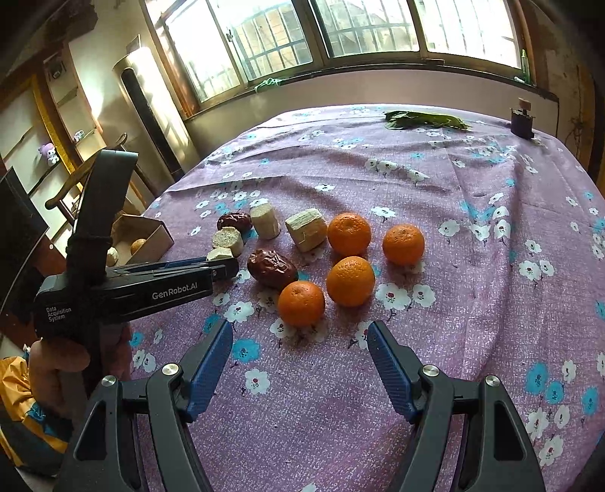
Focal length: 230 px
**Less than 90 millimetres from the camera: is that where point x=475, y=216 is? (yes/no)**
No

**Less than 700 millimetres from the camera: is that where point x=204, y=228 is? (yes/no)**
Yes

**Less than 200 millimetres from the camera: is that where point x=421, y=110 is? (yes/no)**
No

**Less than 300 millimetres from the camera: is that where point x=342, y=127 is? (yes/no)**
No

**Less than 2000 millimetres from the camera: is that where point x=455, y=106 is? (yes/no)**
Yes

